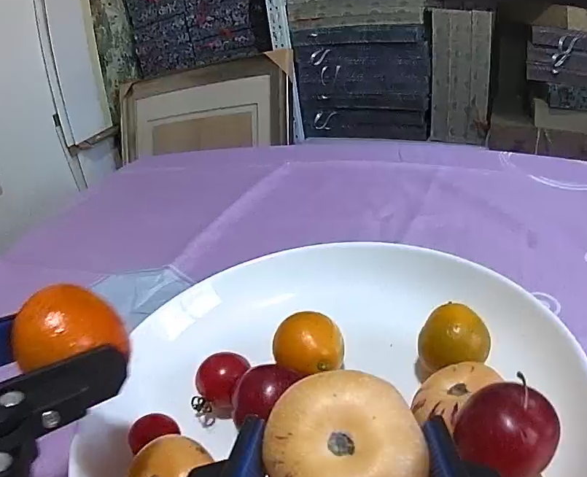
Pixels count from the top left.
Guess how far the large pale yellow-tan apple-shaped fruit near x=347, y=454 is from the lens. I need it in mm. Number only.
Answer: 97
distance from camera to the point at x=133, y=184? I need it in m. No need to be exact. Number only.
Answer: 0.63
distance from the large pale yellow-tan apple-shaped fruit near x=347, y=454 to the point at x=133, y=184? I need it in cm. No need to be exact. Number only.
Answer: 61
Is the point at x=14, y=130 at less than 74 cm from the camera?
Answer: nope
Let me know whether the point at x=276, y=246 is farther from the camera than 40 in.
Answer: nope
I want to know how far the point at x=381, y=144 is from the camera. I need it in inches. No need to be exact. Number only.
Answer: 23
